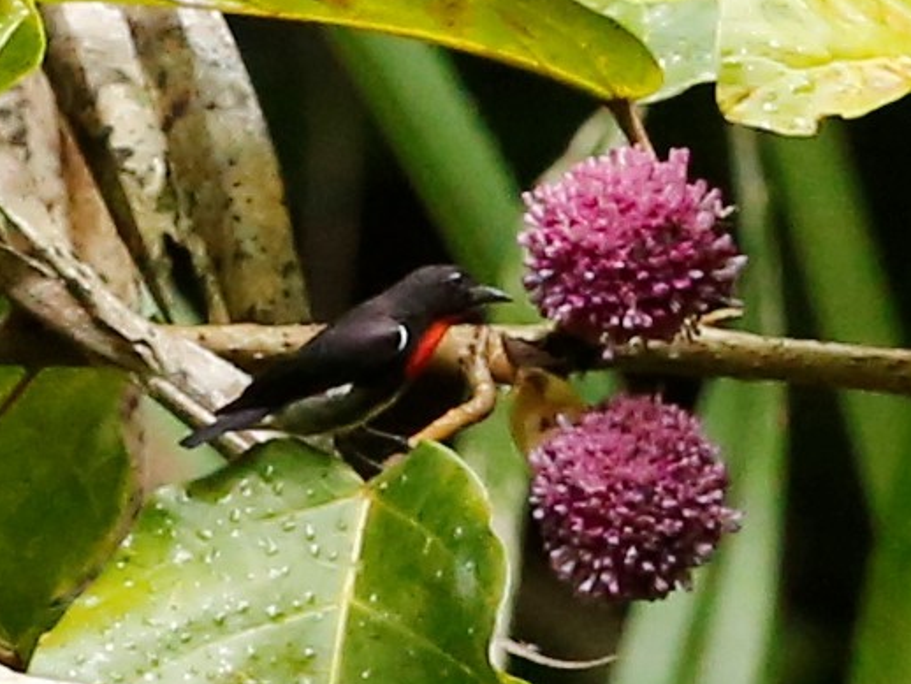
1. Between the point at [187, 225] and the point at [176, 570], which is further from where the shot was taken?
The point at [187, 225].
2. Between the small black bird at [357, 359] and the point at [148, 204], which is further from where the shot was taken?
The point at [148, 204].
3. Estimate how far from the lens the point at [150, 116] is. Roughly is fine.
~35 in.
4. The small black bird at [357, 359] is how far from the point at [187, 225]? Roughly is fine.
~6 in.
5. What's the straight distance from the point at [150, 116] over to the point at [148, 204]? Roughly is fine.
~1 in.
